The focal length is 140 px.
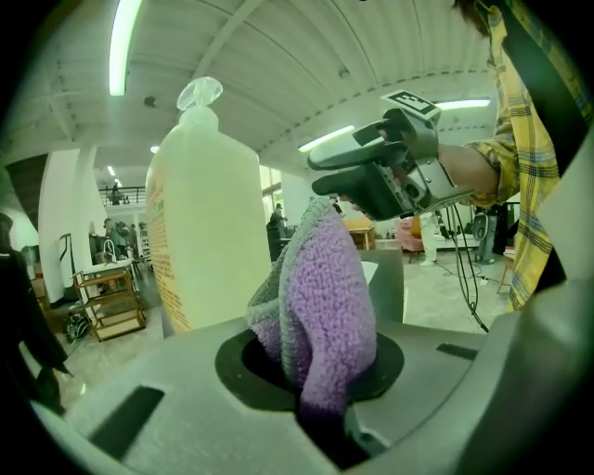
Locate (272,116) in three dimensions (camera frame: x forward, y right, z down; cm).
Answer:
(201.5, -52.8, -217.5)

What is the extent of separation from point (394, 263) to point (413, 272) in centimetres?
234.7

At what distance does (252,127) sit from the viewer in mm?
2220

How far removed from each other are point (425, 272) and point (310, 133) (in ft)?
11.820

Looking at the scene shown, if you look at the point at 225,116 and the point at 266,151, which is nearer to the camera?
the point at 225,116

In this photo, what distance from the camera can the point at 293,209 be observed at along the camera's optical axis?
15.420ft

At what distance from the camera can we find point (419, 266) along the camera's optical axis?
223.5 centimetres

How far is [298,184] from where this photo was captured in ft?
15.173

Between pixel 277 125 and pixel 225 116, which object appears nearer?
pixel 225 116

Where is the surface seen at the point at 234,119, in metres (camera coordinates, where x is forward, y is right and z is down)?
(1.878, -1.182, -2.084)

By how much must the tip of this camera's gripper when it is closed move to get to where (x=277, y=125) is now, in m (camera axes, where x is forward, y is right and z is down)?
(2.188, -0.479, -2.258)

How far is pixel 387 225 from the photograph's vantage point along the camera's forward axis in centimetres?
367.9

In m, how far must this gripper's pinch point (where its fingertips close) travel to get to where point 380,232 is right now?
4.385

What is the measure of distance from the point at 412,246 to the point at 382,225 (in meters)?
1.171

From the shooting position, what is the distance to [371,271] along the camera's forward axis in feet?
1.414

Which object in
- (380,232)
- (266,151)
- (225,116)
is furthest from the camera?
(380,232)

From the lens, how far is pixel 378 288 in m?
0.305

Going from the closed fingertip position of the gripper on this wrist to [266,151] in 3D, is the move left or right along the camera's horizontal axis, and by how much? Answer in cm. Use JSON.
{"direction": "left", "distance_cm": 85.8}

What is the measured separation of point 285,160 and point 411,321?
4442 mm

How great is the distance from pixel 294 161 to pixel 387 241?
3554mm

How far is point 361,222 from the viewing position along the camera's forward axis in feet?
13.104

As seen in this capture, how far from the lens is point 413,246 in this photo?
2740 mm

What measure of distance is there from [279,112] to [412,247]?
3878mm

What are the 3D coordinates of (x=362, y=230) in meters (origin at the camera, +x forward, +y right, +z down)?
(3.415, 1.534, -0.196)

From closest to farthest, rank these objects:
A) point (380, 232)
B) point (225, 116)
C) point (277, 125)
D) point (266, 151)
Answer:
point (225, 116) < point (277, 125) < point (266, 151) < point (380, 232)
